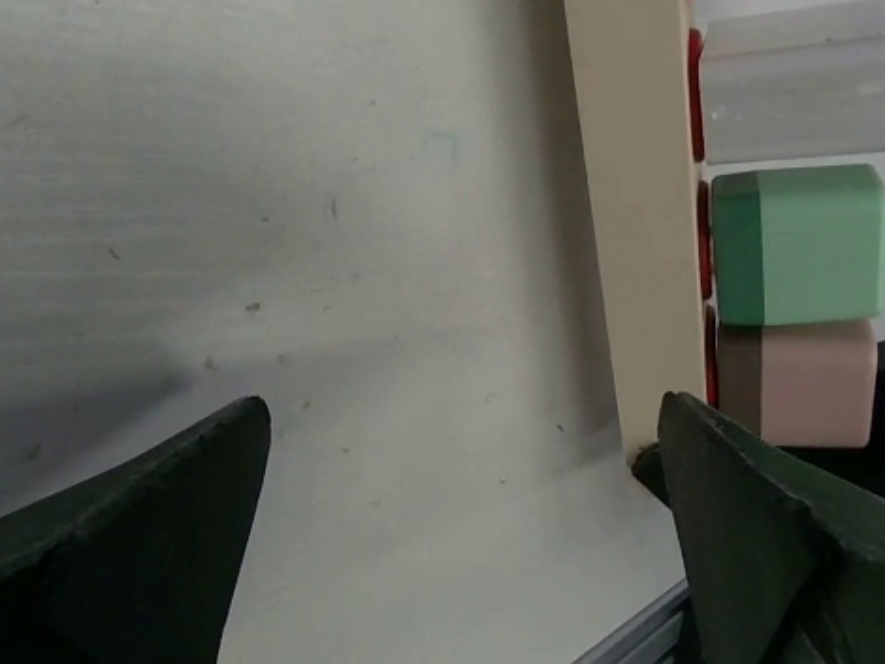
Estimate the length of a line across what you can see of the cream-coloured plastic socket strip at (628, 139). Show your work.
Real size ≈ 2.7 cm
Edges: (584, 145), (690, 131)
Size in pixels = √((690 − 584)² + (145 − 131)²) = 107 px
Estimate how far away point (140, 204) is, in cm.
13.8
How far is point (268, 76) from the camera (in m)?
0.151
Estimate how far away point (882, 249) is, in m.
0.192
